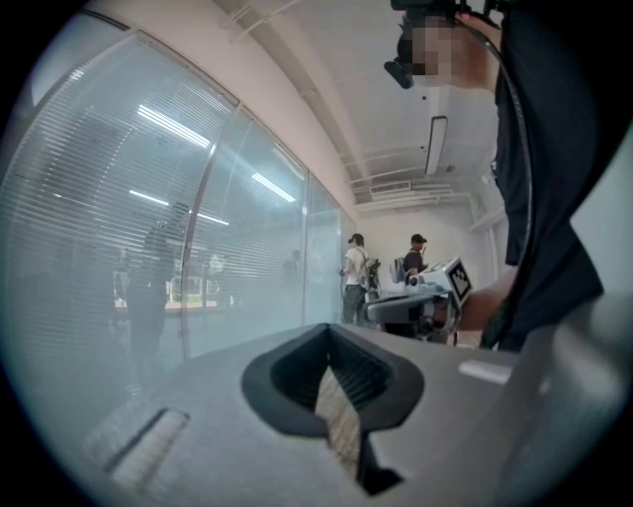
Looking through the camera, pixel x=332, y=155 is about 2780 mm away.
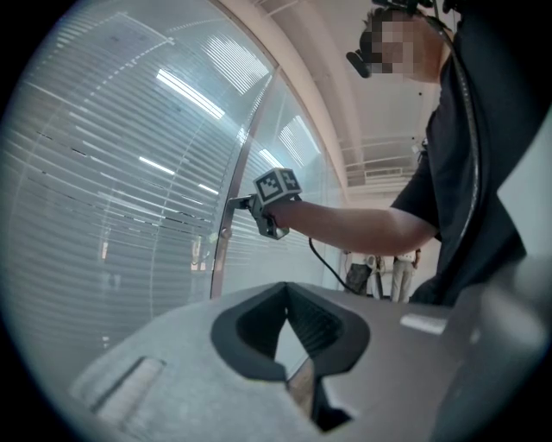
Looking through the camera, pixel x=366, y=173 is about 3314 mm away.
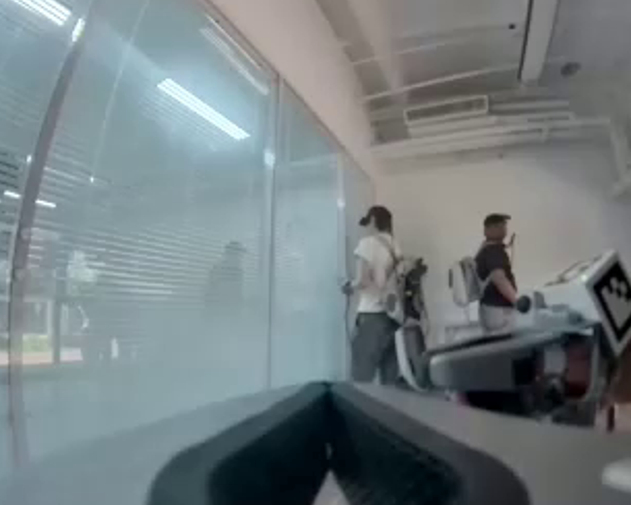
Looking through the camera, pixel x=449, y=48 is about 2879 mm away.
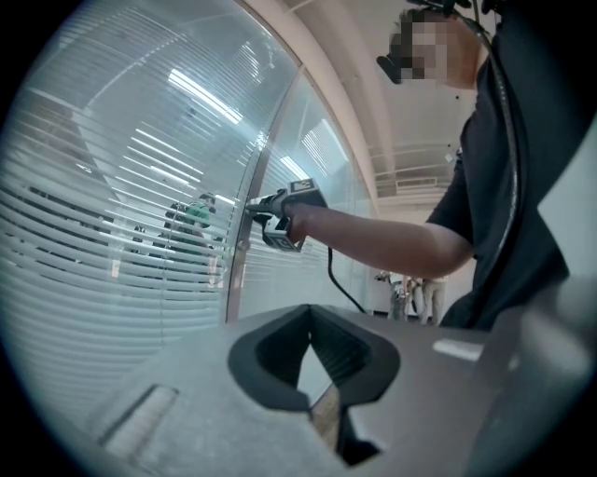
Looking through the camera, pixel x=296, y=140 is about 622 mm away.
